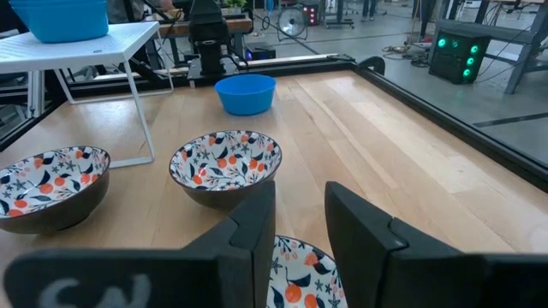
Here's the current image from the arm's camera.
Operator: By what amount is the point at 475,62 deeper than the point at 423,105?
Robot: 2.081 metres
Operator: By what amount is the point at 424,28 deeper than the point at 424,154?
Robot: 2.993 metres
Operator: Say whether the point at 125,57 is located less than 0.81 metres from the camera that shot this.
Robot: Yes
Operator: Along the viewing direction, how far away is the point at 63,186?
Robot: 0.341 metres
Operator: what depth is the point at 263,135 at
Robot: 0.341 metres
Operator: How far apart are the point at 424,154 and the point at 424,28 in real space, point to point?
Robot: 3.747 metres
